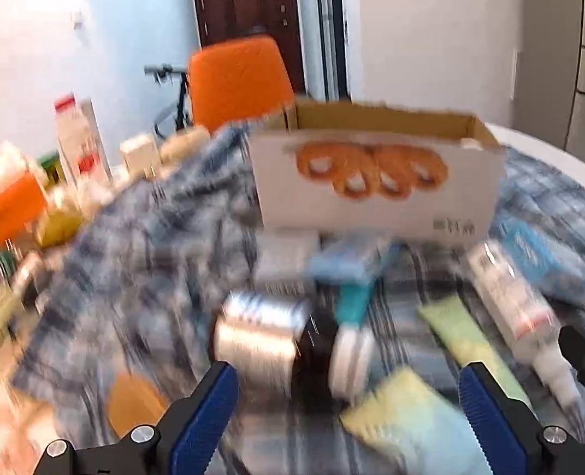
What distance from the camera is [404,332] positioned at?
0.691ft

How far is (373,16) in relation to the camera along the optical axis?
1.355 m

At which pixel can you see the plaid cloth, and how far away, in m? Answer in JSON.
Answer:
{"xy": [142, 256], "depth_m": 0.295}

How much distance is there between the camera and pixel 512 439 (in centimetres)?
5.8

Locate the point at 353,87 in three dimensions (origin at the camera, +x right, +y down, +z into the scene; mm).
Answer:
(316, -874, 1776)

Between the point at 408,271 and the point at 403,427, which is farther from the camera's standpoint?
the point at 408,271

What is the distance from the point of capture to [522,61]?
4.582 feet

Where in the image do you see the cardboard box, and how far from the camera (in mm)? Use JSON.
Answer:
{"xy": [377, 179], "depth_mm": 255}

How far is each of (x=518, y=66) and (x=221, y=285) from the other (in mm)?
2066

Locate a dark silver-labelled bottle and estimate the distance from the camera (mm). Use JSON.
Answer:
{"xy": [284, 343], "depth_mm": 161}

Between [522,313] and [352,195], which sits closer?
[522,313]

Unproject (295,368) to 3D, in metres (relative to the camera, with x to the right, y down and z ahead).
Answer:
(0.000, 0.064, 0.158)

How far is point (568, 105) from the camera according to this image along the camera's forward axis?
1.163 metres

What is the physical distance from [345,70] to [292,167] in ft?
8.113

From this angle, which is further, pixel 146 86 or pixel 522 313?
pixel 146 86

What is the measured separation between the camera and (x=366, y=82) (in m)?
1.561

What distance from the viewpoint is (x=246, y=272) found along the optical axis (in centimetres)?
27.7

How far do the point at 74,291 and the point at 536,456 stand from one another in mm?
344

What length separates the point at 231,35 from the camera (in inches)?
140.40

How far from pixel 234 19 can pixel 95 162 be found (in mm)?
3896
